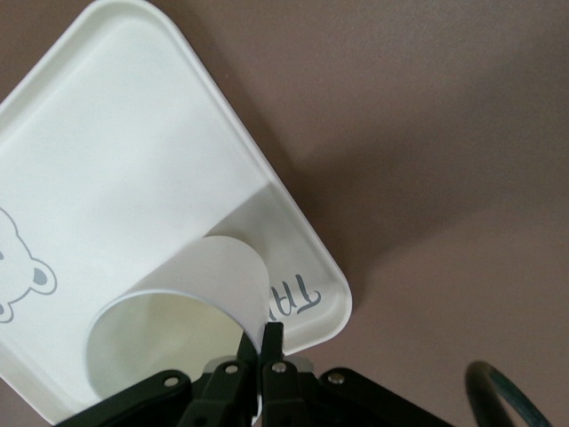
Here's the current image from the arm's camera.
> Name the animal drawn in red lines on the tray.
The lines are grey; it looks like a bear.
> Is point (358, 50) further away from the camera than point (135, 141)?
No
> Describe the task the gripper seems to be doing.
The gripper seems to be picking up a cup from a tray or placing it there.
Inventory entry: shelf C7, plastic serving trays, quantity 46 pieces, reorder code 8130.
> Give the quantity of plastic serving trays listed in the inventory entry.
The entry lists 46 pieces.
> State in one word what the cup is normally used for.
Drinking
> Is the distance from the camera to the cup at (179, 307) greater than the distance to point (61, 357)?
No
